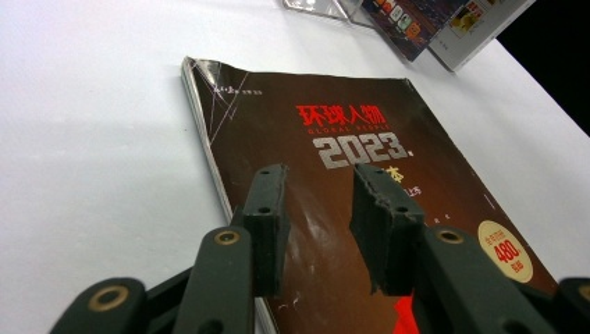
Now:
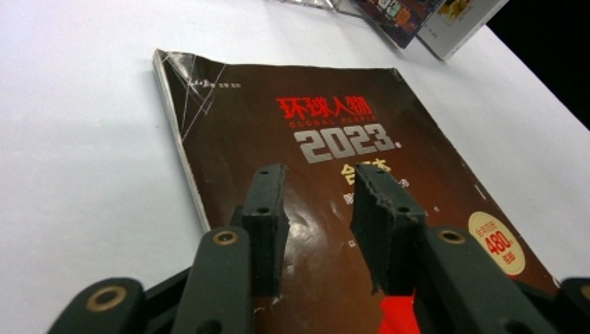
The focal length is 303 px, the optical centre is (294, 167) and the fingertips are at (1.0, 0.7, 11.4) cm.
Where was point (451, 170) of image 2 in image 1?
[461, 179]
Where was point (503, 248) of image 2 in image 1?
[511, 256]
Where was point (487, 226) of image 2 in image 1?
[496, 234]
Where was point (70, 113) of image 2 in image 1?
[106, 115]
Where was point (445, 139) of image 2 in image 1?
[456, 149]
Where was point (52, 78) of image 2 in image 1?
[89, 82]
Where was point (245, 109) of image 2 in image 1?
[267, 115]
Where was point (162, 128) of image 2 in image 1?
[190, 131]
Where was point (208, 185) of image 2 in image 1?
[234, 188]
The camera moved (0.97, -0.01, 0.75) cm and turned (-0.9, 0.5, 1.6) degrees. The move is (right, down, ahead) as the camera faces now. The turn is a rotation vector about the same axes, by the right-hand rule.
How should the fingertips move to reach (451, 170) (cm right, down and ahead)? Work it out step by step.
Match in image 1: (461, 179)
Lens distortion: small
Without the rotation = (461, 179) rotated by (0.9, -0.5, -1.6) degrees = (458, 170)
Disparity in x = 458 - 451 = 7 px, too small to triangulate
Depth: about 22.9 cm
Right of the camera = (x - centre x) * depth / focal length = (451 - 294) * 22.9 / 303 = 11.9 cm
Down from the camera = (y - centre y) * depth / focal length = (170 - 167) * 22.9 / 303 = 0.2 cm
Offset = (right, down, depth) - fingertips = (11.9, 0.2, 22.9) - (1.0, 0.7, 11.4) = (10.9, -0.5, 11.5) cm
Would closing now pinch that exact spot? no
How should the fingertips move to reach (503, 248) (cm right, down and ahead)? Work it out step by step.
Match in image 1: (511, 256)
Lens distortion: small
Without the rotation = (511, 256) rotated by (0.9, -0.5, -1.6) degrees = (508, 244)
Disparity in x = 508 - 503 = 5 px, too small to triangulate
Depth: about 20.1 cm
Right of the camera: about 14.0 cm
Down from the camera: about 5.5 cm
Offset = (right, down, depth) - fingertips = (14.0, 5.5, 20.1) - (1.0, 0.7, 11.4) = (13.0, 4.8, 8.7) cm
Would closing now pinch that exact spot? no
